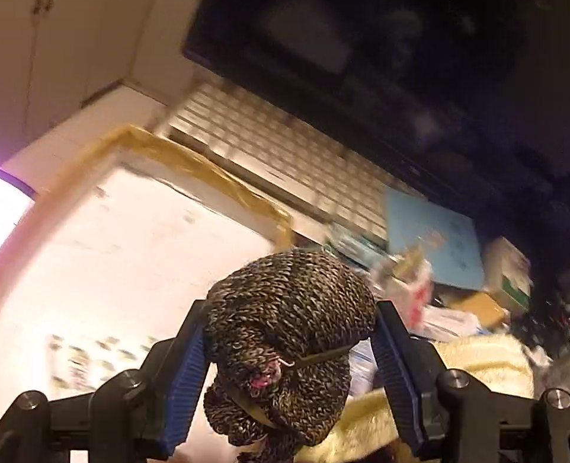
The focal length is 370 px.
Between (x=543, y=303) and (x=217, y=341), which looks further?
(x=543, y=303)

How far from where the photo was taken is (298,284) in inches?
4.46

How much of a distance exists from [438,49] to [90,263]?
42.1 cm

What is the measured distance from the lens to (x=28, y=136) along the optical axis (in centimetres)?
105.8

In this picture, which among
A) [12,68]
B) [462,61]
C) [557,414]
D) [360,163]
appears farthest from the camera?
[12,68]

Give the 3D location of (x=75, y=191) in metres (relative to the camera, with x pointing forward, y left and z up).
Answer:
(0.252, 0.164, 0.029)

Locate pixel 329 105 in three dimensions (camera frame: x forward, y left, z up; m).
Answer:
(0.443, -0.057, 0.160)

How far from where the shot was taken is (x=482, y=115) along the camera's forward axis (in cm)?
40.3

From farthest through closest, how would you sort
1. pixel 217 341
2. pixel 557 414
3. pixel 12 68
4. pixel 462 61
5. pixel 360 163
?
pixel 12 68 > pixel 360 163 > pixel 462 61 > pixel 217 341 > pixel 557 414

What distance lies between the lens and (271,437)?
110 millimetres

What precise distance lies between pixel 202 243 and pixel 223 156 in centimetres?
10.8

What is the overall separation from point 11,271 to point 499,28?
0.524 metres

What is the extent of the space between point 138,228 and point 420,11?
37.5cm

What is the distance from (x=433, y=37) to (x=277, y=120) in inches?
8.60

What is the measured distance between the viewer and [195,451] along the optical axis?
0.597 feet

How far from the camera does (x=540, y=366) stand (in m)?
0.407

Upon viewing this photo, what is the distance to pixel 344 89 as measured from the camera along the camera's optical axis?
1.395 feet

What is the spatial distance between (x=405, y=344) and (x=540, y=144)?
46.5 centimetres

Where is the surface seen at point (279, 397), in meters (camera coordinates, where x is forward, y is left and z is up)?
(0.102, 0.002, -0.050)

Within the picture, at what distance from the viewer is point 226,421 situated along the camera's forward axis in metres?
0.110

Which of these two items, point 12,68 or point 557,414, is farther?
point 12,68

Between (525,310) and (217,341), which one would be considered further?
(525,310)

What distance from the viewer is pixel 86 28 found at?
1.016 meters
